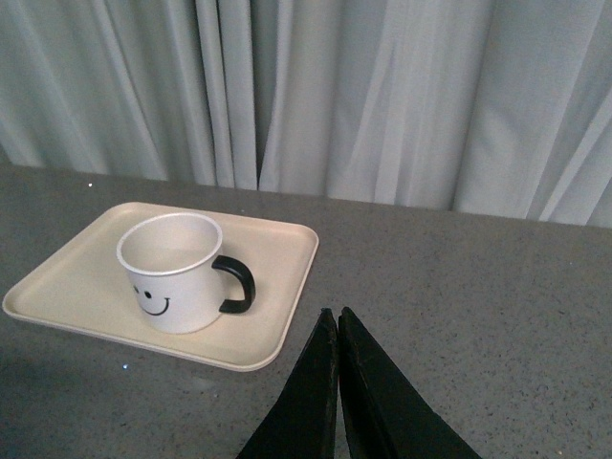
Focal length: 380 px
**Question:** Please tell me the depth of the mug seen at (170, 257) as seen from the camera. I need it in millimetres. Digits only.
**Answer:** 393

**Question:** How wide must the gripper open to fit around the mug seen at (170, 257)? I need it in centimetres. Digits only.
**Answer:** 8.2

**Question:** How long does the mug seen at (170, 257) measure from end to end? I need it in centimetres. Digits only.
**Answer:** 11.7

